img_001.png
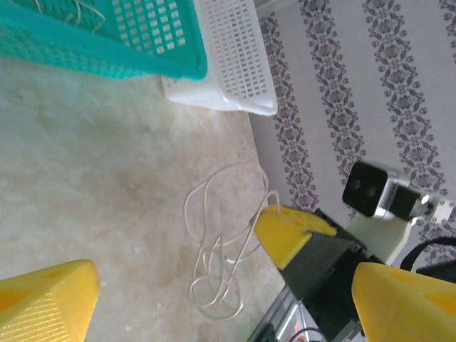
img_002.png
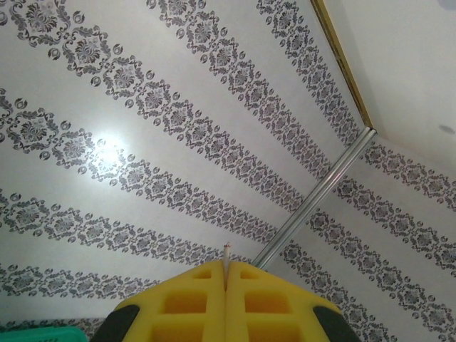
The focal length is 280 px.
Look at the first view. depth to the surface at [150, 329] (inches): 11.9
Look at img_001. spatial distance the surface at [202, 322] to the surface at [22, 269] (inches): 9.8
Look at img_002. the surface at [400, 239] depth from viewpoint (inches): 29.1
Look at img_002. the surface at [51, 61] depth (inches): 14.1
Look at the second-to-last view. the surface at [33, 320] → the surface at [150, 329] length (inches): 10.8
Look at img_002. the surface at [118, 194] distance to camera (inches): 20.5
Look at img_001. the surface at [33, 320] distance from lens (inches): 2.5
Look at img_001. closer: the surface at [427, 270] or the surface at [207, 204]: surface at [427, 270]
